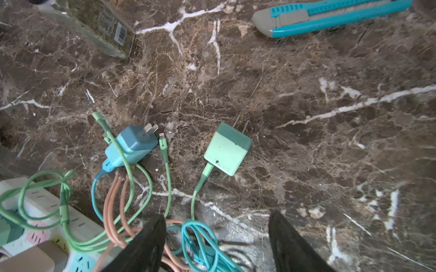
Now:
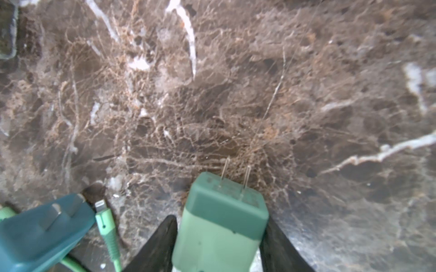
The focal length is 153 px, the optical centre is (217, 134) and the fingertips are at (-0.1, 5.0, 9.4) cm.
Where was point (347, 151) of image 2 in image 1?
[289, 117]
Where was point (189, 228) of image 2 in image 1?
[215, 140]
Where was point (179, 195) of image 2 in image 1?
[203, 134]
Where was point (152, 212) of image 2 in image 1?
[187, 141]
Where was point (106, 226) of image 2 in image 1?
[164, 145]
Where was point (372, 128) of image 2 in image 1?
[302, 107]
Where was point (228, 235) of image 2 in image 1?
[233, 145]
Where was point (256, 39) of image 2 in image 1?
[250, 60]
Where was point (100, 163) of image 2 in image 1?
[164, 114]
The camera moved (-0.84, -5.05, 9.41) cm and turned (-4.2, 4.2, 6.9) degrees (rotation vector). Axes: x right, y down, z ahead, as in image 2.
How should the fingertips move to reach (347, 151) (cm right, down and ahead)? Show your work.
In image 1: (289, 117)
Lens distortion: small
Without the rotation = (289, 117) rotated by (4.2, -4.2, -6.9) degrees = (273, 98)
Parallax in x = 273 − 347 = -74 px
Pixels from centre = 273 − 217 = 56 px
Depth = (focal length × move right − pixels from centre × move ahead) ÷ parallax = (153 × (-0.84) − 56 × 9.41) ÷ (-74) = (-128.52 − 526.96) ÷ (-74) = -655.48 ÷ (-74) = 8.9 cm
Right of the camera = (x − centre x) × depth ÷ focal length = (347 − 217) × 8.9 ÷ 153 = 7.6 cm
Down from the camera = (y − centre y) × depth ÷ focal length = (151 − 134) × 8.9 ÷ 153 = 1.0 cm
Offset = (right, down, depth) − fingertips = (7.6, 1.0, 8.9) − (-0.1, 5.0, 9.4) = (7.7, -4.0, -0.5) cm
Between the fingers? no
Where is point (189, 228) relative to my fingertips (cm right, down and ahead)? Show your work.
In image 1: (215, 140)
Lens distortion: small
Without the rotation = (215, 140) rotated by (4.2, -4.2, -6.9) degrees = (204, 130)
Parallax in y = 130 − 228 = -98 px
Pixels from centre = 130 − 134 = -4 px
Depth = (focal length × move down − pixels from centre × move ahead) ÷ parallax = (153 × (-5.05) − (-4) × 9.41) ÷ (-98) = (-772.65 − (-37.64)) ÷ (-98) = -735.01 ÷ (-98) = 7.5 cm
Right of the camera ≈ -1.4 cm
Down from the camera ≈ 4.3 cm
Offset = (right, down, depth) − fingertips = (-1.4, 4.3, 7.5) − (-0.1, 5.0, 9.4) = (-1.3, -0.7, -1.9) cm
Between the fingers? maybe
